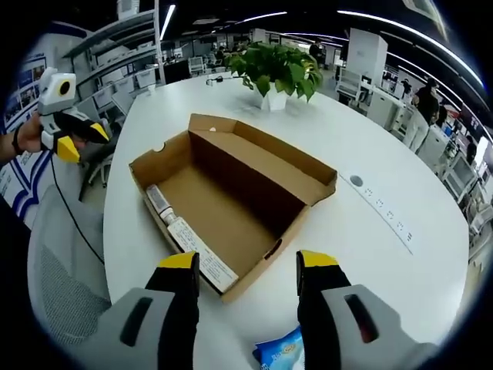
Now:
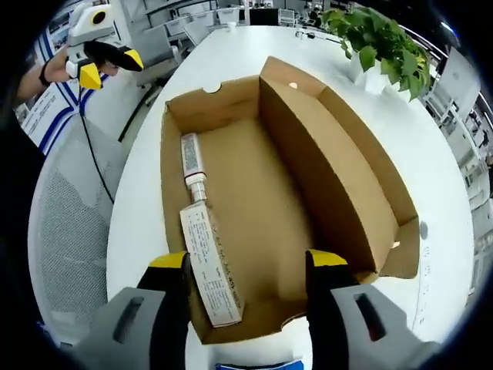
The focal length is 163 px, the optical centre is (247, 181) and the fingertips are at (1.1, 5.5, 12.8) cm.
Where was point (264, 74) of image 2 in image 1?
[191, 128]
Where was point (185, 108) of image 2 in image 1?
[144, 165]
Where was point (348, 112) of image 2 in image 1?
[259, 134]
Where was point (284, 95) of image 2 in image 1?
[210, 138]
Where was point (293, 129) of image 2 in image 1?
[224, 160]
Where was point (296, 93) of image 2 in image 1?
[217, 134]
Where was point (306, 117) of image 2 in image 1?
[229, 148]
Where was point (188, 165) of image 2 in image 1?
[158, 205]
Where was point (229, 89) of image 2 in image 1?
[171, 146]
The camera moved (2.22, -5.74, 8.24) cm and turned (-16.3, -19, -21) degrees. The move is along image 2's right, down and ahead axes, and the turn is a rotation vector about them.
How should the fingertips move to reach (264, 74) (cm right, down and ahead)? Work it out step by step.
Match in image 1: (191, 128)
Lens distortion: too large to triangulate
Estimated depth ≈ 21.5 cm
Right of the camera ≈ 2.8 cm
Down from the camera ≈ -17.0 cm
From the fingertips = (right, down, depth) - fingertips = (2.8, -17.0, 21.5) - (1.1, 5.5, 12.8) = (1.7, -22.5, 8.7) cm
Between the fingers? no
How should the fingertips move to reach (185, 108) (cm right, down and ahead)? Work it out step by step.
Match in image 1: (144, 165)
Lens distortion: too large to triangulate
Estimated depth ≈ 21.8 cm
Right of the camera ≈ -9.5 cm
Down from the camera ≈ -11.3 cm
From the fingertips = (right, down, depth) - fingertips = (-9.5, -11.3, 21.8) - (1.1, 5.5, 12.8) = (-10.6, -16.8, 9.0) cm
Between the fingers? no
